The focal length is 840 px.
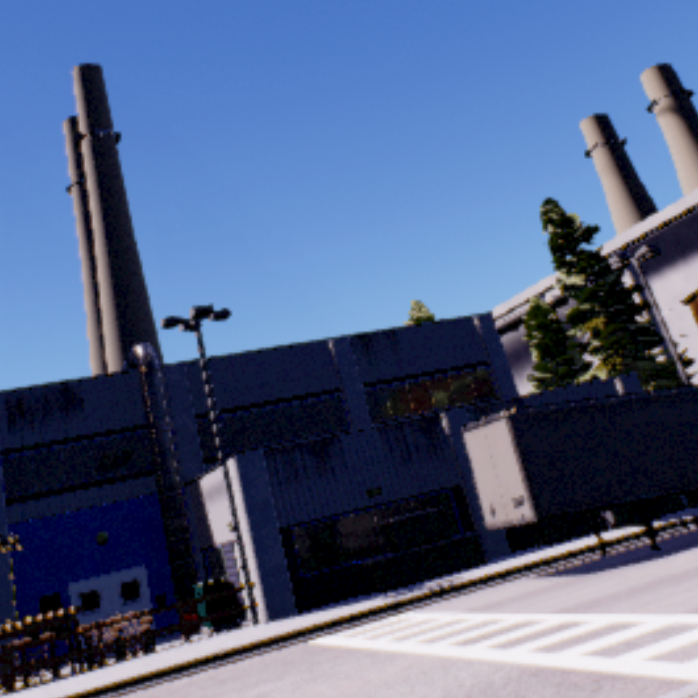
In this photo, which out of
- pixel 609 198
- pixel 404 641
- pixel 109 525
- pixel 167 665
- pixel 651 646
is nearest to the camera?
pixel 651 646

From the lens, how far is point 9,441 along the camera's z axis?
3395 centimetres

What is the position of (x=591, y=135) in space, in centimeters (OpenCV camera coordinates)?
(2001, -1823, 7102)

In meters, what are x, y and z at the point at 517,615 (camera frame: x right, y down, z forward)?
(3.32, 5.22, 19.65)

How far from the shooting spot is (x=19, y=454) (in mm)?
33982

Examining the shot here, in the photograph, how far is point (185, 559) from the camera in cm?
3441

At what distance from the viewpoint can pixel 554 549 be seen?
2976cm

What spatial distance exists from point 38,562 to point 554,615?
72.1ft

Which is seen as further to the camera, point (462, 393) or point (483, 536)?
point (462, 393)

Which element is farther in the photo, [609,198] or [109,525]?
[609,198]

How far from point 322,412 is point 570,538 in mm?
12155

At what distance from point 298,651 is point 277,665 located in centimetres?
142

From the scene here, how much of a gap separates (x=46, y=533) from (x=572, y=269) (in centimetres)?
2518

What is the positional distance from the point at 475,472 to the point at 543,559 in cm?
328

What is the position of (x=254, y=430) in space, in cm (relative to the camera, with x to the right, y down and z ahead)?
(-434, 324, 3814)

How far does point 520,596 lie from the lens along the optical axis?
22.5 metres

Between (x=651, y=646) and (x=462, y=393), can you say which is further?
(x=462, y=393)

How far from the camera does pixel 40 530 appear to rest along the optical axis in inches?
1327

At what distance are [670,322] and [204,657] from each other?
45760 millimetres

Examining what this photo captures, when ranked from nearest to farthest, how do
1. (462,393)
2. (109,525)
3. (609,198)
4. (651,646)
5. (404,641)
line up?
(651,646) → (404,641) → (109,525) → (462,393) → (609,198)

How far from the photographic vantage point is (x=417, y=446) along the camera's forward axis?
31827mm

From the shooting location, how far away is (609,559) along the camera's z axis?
1015 inches
